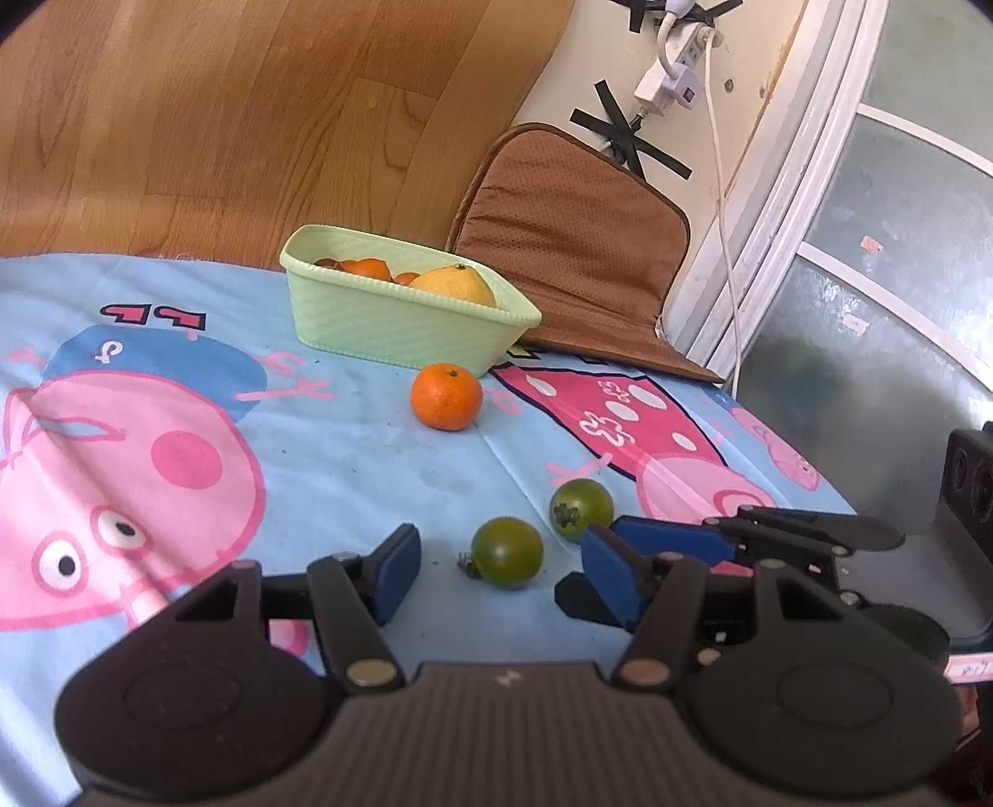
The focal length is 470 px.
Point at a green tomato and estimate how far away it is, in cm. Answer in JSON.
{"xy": [507, 552], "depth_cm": 16.0}
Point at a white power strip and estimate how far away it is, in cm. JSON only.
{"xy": [680, 63], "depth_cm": 41.4}
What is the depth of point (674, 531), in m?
0.19
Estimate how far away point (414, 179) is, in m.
0.44
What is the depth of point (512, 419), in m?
0.28
